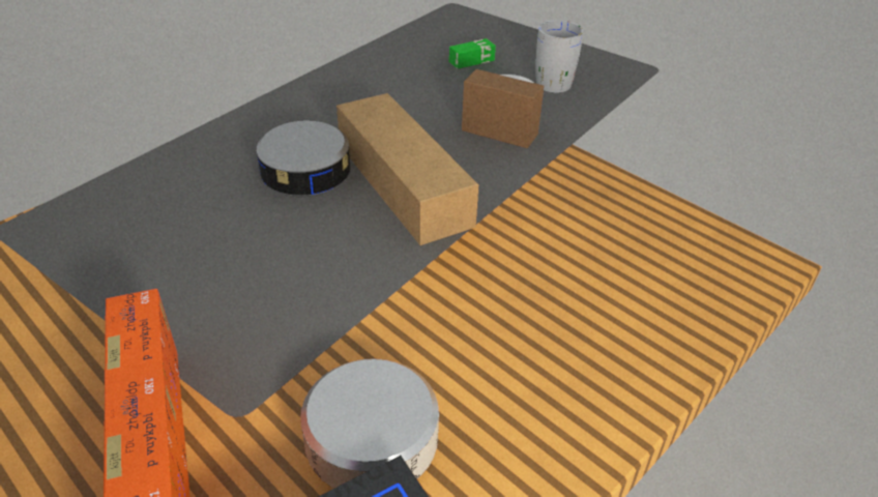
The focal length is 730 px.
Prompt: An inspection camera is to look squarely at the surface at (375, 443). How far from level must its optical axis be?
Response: 90 deg.

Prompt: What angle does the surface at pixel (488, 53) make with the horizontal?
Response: 89 deg.

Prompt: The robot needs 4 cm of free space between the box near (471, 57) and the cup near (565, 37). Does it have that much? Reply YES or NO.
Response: YES.

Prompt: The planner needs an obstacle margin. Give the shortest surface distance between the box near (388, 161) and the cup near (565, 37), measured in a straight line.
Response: 19 cm.

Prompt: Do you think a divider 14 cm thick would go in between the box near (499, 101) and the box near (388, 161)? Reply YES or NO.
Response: NO.

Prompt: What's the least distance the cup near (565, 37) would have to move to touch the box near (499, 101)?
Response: 9 cm.

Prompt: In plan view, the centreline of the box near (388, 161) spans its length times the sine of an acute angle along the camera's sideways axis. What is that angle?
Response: 30 deg.

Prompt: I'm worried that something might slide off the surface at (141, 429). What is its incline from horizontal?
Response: 0 deg.

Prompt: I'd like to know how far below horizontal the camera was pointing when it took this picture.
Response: 40 deg.

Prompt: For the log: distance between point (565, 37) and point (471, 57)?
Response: 11 cm.

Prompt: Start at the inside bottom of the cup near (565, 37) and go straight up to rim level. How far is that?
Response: 6 cm.

